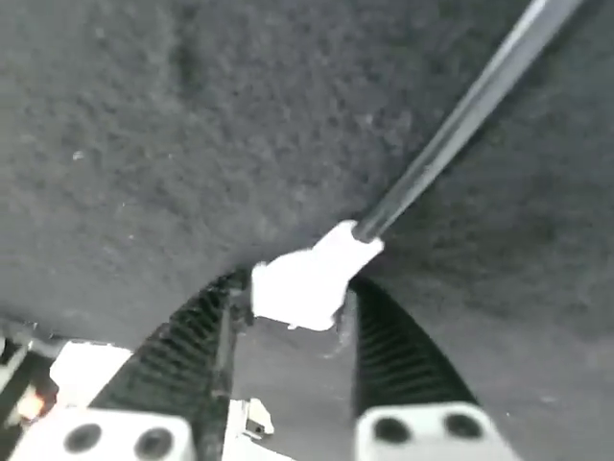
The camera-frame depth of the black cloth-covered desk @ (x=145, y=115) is 8.8 cm.
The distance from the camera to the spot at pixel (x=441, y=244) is 9.7 cm.
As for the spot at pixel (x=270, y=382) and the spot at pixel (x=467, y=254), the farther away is the spot at pixel (x=270, y=382).
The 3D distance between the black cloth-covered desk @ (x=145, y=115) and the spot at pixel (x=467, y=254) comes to 7.5 cm.
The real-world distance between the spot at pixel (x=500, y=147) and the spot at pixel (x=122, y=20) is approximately 6.7 cm.
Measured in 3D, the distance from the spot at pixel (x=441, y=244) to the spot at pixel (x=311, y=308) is 3.9 cm.
